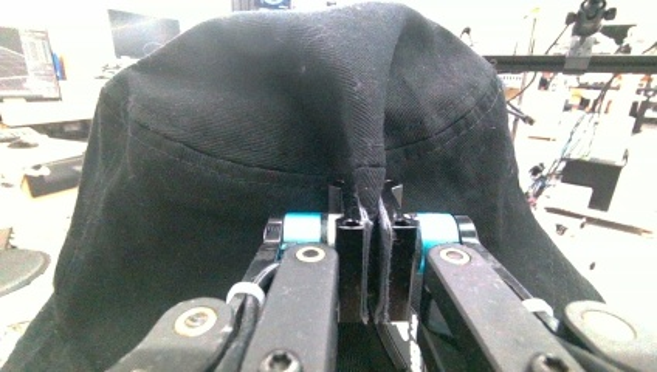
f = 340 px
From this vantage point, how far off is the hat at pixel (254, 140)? That's 10.5 centimetres.
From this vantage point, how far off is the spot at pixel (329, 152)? That's 10.8 centimetres.
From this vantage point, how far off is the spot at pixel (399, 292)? That's 9.1 centimetres.
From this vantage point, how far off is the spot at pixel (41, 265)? That's 94.9 centimetres.
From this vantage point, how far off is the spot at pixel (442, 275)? That's 6.9 centimetres.
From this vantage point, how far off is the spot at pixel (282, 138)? That's 10.7 centimetres.
